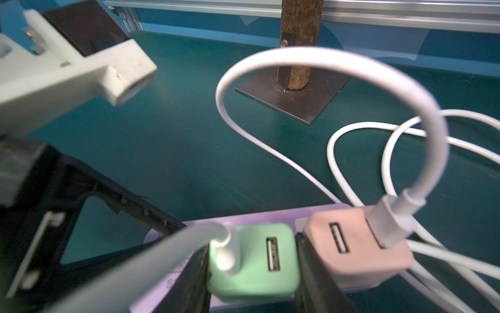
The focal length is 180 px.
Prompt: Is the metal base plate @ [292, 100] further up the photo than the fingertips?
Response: yes

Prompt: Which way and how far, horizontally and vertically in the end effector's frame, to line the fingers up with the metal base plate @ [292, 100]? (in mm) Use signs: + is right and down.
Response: 57, -28

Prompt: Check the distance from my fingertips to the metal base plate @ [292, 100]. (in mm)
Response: 214

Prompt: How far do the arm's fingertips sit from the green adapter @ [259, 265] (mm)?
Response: 18

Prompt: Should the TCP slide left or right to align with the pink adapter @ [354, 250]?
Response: right

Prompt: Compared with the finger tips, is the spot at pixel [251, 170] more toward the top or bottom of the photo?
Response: top

